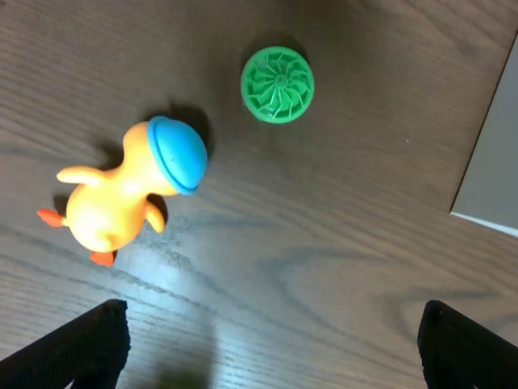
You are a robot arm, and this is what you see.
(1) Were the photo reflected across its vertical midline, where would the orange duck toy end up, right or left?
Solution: Right.
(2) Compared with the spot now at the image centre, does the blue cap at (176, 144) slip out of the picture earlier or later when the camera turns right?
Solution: Earlier.
